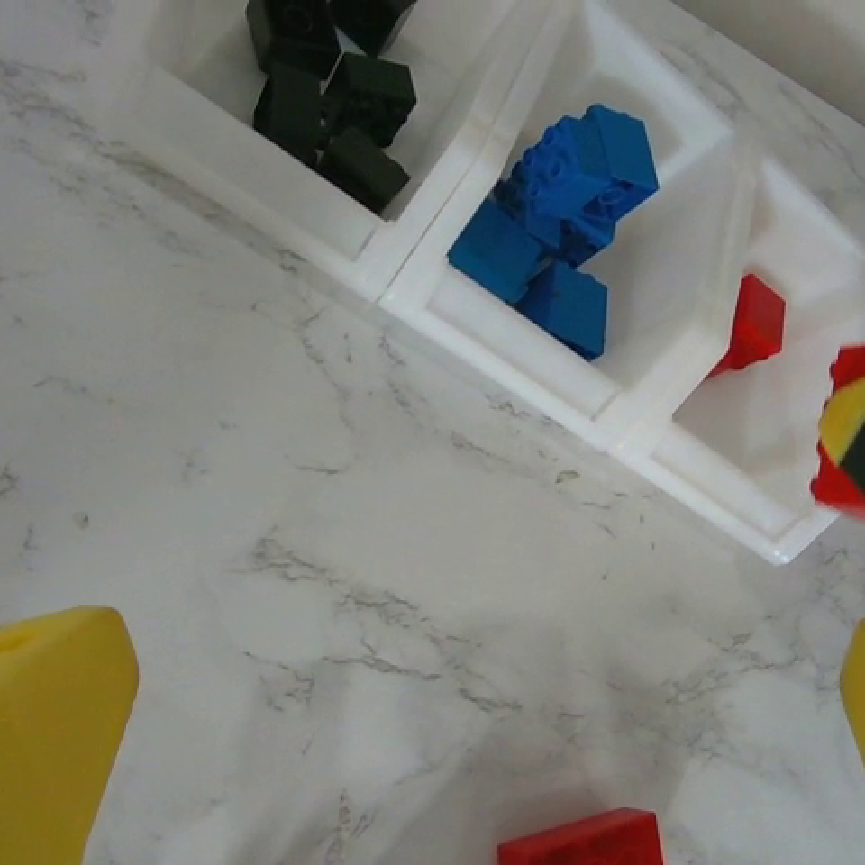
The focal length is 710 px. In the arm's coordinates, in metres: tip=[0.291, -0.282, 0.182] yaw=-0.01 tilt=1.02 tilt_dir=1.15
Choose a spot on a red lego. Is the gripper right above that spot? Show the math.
Red lego: at (582, 840)
Spot straight below the gripper: (203, 679)
Error right in the image ≈ 0.137 m
Error up in the image ≈ -0.053 m
Image right, in the arm's axes = (cos(yaw), sin(yaw)) = (cos(-0.01), sin(-0.01)) = (1.000, -0.010)
Image up, in the arm's axes = (-sin(yaw), cos(yaw)) = (0.010, 1.000)
Move = error right × image right + error up × image up = 0.137 × (1.000, -0.010) + (-0.053) × (0.010, 1.000) = (0.136, -0.054) m
New position = tip + move = (0.291, -0.282) + (0.136, -0.054) = (0.427, -0.336) m
Length of the move = √(0.136² + (-0.054)²) = 0.146 m
Lined up (within 0.02 m)? 0.146 ≥ 0.02, so no
